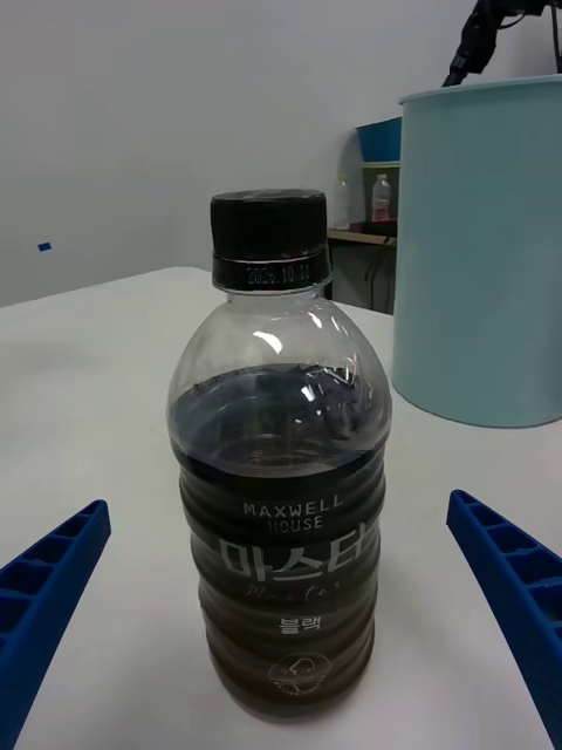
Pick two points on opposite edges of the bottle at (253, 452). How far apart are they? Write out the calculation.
True size ≈ 5.9 cm
Opposite edges: (175, 452), (383, 452)
Size in pixels = 383 - 175 = 208 px
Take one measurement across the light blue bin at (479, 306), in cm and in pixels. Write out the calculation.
True size ≈ 22.0 cm
Opposite edges: (477, 86), (477, 423)
Size in pixels = 423 - 86 = 337 px
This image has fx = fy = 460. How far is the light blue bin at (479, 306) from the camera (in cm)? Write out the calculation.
Depth = focal length × true size / size in pixels = 460 × 22.0 / 337 = 30.0 cm
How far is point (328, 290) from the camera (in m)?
1.989
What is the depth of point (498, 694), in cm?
17.5
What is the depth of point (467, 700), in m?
0.174
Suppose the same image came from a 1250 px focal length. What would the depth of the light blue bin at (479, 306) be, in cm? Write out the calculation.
Depth = focal length × true size / size in pixels = 1250 × 22.0 / 337 = 81.6 cm
